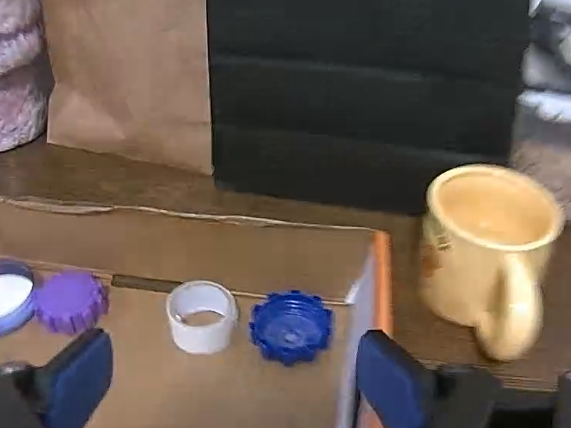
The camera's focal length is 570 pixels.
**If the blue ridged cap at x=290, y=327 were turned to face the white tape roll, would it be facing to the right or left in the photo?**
left

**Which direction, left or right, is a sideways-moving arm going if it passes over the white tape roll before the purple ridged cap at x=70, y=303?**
left

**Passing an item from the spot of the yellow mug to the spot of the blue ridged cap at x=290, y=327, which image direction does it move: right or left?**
left

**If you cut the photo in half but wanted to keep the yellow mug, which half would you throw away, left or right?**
left

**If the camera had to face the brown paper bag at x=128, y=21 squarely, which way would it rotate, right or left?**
left

